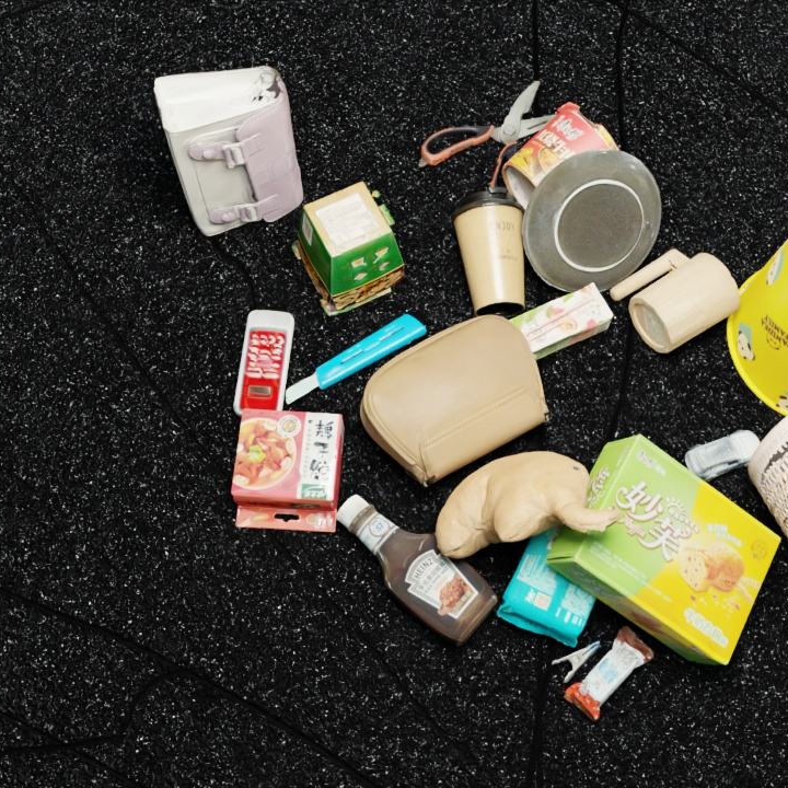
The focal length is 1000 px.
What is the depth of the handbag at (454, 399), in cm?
113.7
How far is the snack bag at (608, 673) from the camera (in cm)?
106.2
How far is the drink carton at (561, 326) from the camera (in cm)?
120.4
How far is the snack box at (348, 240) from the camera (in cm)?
119.9
